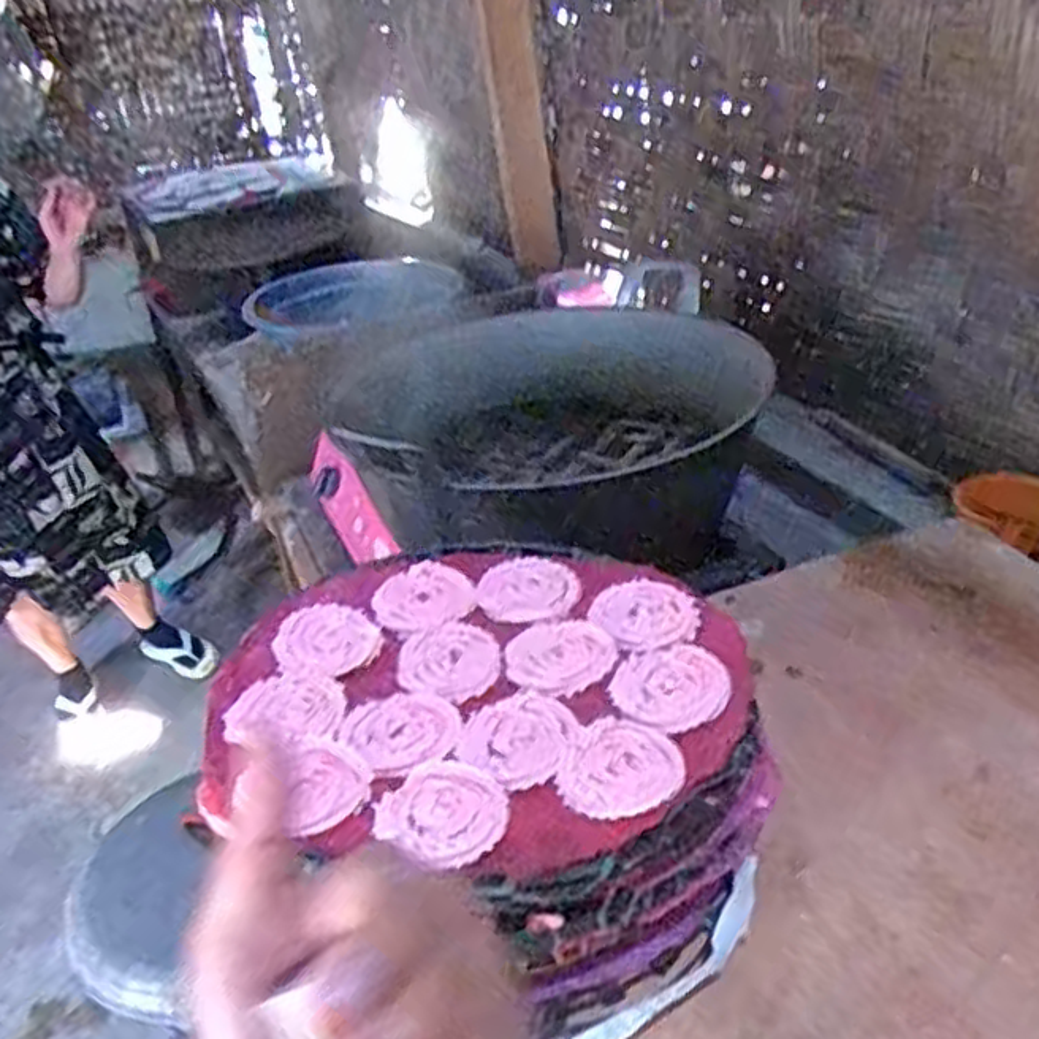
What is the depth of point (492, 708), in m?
0.65
